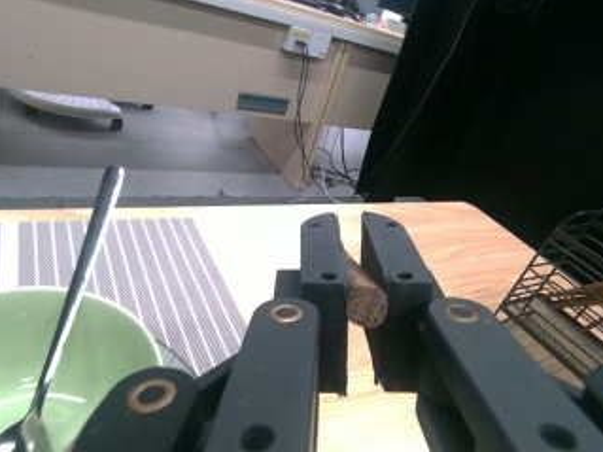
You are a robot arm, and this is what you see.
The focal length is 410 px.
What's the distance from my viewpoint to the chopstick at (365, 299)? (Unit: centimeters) 8.1 cm
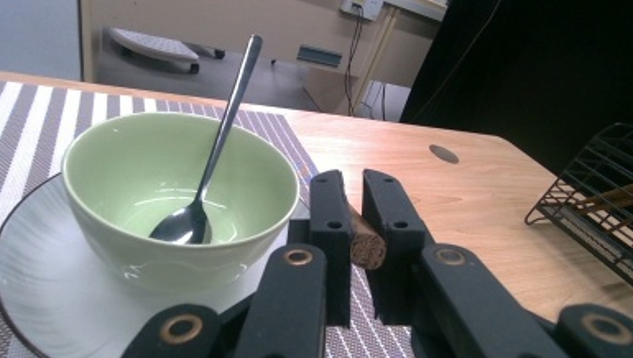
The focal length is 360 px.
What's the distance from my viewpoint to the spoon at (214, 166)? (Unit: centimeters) 23.2 cm
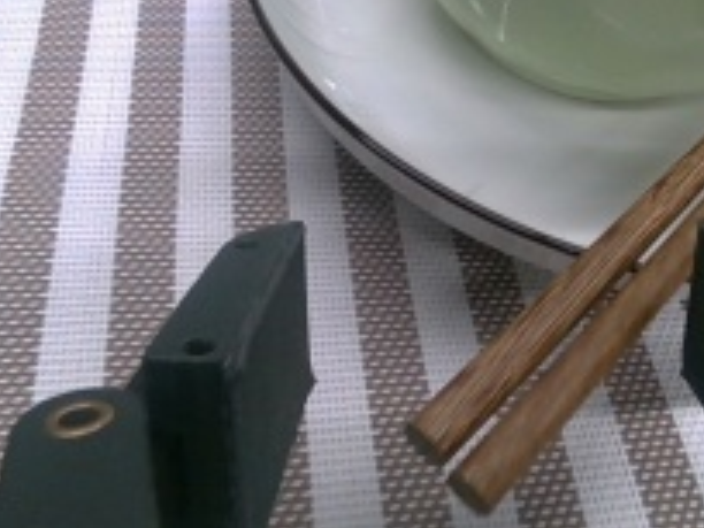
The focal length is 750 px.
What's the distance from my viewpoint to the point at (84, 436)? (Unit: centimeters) 6.4 cm
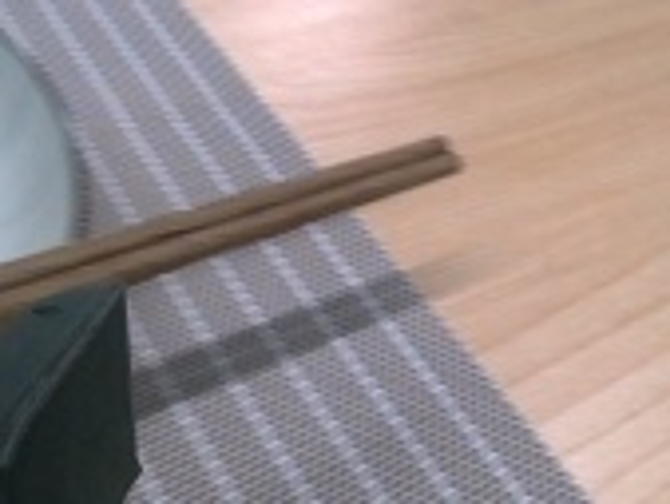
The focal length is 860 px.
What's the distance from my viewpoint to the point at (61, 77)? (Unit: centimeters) 24.2 cm
